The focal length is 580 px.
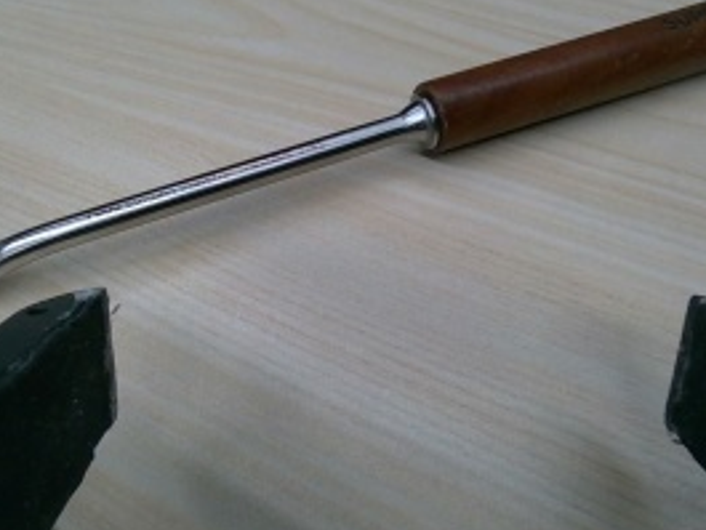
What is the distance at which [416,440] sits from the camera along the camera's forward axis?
10.8cm

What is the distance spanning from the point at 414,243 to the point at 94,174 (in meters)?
0.09

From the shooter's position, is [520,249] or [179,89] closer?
[520,249]

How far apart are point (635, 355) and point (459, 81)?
73 mm

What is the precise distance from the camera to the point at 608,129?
0.15 m

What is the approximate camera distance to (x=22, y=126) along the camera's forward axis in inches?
6.26

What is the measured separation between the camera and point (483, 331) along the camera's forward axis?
121 millimetres

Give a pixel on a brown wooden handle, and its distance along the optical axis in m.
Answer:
(622, 59), 0.147 m

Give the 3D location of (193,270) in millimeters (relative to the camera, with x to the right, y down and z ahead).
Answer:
(-36, 1, 131)

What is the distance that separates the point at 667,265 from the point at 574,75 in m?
0.05

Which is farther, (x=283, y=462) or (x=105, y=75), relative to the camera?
(x=105, y=75)

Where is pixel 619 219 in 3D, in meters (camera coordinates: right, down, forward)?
(0.062, -0.010, 0.136)

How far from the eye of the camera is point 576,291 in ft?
0.41

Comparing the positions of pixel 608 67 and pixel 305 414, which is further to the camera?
pixel 608 67

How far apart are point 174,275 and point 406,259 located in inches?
2.07

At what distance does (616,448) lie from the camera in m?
0.11

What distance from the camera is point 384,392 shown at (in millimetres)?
114

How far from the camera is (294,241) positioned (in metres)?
0.14
